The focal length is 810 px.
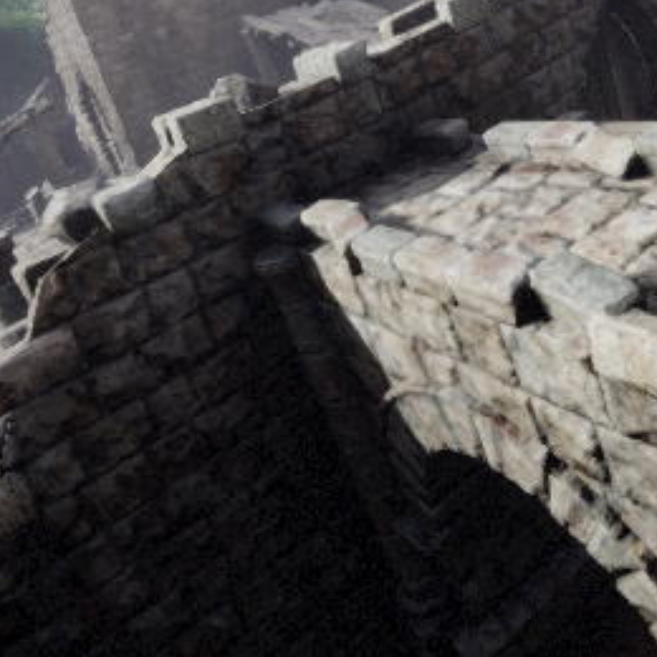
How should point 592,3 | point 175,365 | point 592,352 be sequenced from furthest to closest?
point 592,3 → point 175,365 → point 592,352

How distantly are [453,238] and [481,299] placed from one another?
1288mm

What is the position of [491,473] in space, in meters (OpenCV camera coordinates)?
(1.50, 1.25, 7.55)

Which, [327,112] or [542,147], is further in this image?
[327,112]

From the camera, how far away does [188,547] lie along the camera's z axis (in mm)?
7509

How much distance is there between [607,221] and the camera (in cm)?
498

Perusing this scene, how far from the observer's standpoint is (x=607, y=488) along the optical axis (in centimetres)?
451

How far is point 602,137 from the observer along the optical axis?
18.2ft

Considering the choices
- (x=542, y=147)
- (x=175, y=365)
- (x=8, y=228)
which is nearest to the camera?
(x=542, y=147)

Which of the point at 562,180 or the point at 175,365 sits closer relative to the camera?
the point at 562,180

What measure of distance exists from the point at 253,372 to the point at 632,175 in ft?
12.3

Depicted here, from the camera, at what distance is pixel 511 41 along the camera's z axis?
814cm

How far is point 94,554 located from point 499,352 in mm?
3993

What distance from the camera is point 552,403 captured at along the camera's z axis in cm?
451

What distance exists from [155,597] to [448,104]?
16.9 ft

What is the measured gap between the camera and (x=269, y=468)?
776 centimetres

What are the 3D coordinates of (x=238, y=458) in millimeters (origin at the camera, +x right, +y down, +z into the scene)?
(-742, 1064, 7574)

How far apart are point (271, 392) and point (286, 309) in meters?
0.89

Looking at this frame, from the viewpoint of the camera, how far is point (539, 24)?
8284 mm

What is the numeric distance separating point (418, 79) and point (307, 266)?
234 cm

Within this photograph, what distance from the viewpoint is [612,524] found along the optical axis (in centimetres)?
455

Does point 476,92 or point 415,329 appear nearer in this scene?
point 415,329

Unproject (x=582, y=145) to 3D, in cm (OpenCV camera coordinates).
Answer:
(188, -136, 568)
